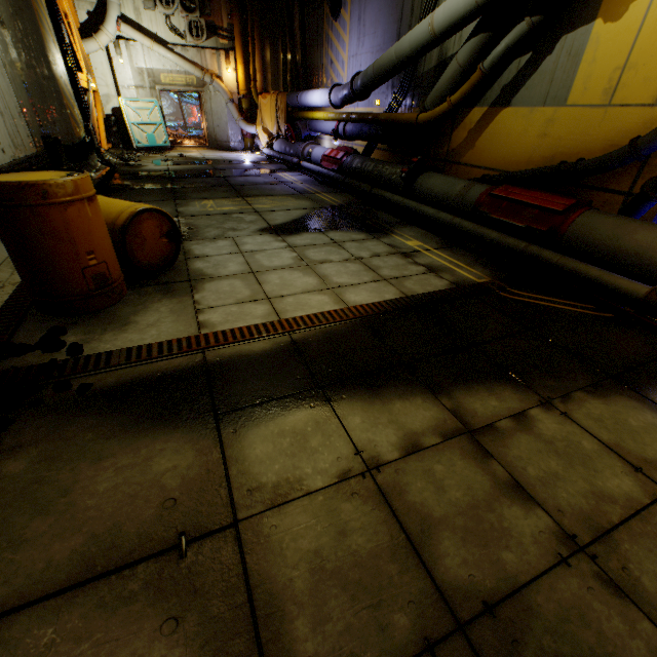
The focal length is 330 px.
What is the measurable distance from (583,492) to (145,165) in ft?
46.4

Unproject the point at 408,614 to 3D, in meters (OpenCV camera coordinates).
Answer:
(0.33, 1.17, 1.35)

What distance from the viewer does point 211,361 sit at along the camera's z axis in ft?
8.72

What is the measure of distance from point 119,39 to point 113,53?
0.77m

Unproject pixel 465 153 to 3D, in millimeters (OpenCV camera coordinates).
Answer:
(2984, -3811, 7152)

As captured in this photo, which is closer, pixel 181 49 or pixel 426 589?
pixel 426 589

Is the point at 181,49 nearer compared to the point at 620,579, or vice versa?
the point at 620,579

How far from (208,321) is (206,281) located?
93cm

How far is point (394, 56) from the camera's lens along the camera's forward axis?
6871mm

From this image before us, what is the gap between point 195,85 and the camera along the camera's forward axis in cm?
1583

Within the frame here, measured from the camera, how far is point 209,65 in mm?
15305

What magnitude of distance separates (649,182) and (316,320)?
4613 millimetres

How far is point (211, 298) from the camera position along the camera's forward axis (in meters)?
3.56

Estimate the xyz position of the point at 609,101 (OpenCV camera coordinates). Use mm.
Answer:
(4030, -3264, 4715)

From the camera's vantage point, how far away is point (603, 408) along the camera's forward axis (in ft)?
7.81

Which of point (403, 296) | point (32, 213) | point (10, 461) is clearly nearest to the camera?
point (10, 461)

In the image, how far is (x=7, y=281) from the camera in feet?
12.0

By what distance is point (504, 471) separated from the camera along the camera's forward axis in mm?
1917

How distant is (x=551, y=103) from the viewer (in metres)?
5.41

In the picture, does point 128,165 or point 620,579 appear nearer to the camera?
point 620,579

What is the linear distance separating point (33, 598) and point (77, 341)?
2022 millimetres

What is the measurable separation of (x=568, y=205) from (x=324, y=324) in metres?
3.88

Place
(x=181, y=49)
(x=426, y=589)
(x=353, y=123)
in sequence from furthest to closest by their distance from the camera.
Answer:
(x=181, y=49)
(x=353, y=123)
(x=426, y=589)
